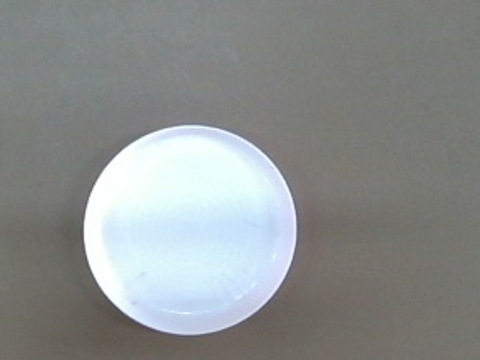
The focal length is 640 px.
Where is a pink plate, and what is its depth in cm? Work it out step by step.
Position in the image: (193, 229)
Edge pixels: (84, 230), (296, 230)
Size in pixels = 296 - 84 = 212 px
Physical size: about 18.6 cm
Depth = focal length * physical size / size in pixels = 640 * 18.6 / 212 = 56.2 cm
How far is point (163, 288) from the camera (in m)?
0.577
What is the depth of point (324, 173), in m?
0.564
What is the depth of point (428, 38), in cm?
54.6
